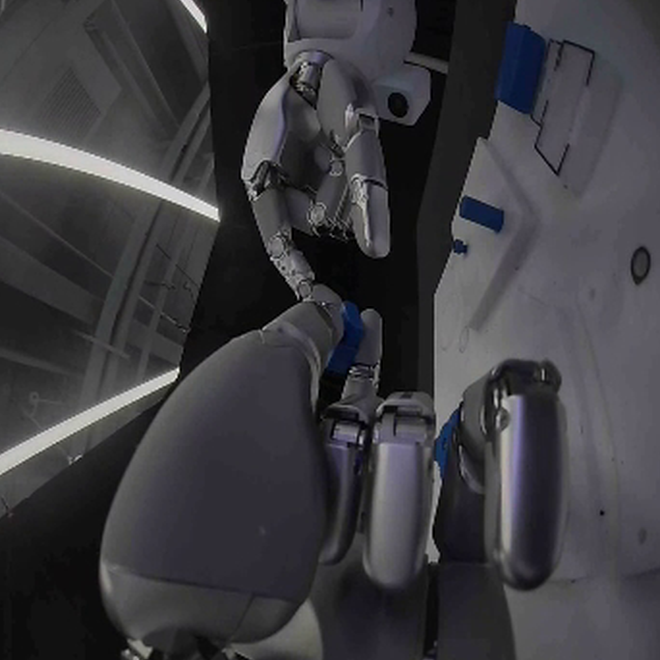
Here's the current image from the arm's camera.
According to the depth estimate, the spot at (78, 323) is 1.5 metres from the camera.
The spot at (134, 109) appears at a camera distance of 1.5 metres.
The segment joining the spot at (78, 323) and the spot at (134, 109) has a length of 1.5 metres.
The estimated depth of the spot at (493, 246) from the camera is 0.2 metres.
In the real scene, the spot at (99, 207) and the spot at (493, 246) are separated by 2.4 metres, point to point.
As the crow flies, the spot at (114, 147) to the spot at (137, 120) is 0.3 metres.
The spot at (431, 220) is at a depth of 0.5 metres.
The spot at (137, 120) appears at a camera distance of 1.6 metres.
